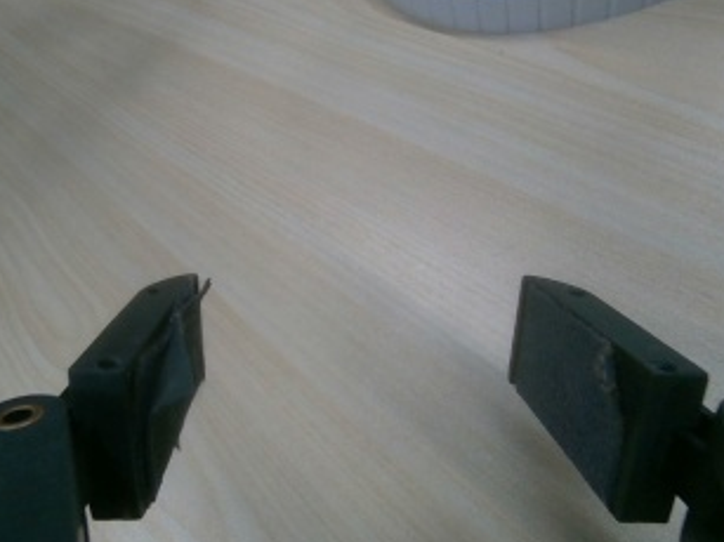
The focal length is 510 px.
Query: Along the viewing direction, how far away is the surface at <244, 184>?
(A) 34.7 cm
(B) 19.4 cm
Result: (B)
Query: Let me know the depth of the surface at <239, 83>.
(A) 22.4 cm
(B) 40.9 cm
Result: (A)
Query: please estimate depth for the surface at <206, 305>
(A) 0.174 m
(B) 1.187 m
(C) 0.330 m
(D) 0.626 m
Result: (A)
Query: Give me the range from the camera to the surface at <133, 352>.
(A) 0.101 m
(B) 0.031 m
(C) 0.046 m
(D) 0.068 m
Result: (D)
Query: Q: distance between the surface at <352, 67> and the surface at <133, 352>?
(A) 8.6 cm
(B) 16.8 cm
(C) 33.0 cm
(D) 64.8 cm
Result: (B)
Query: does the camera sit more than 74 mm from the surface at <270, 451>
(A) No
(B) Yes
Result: (B)
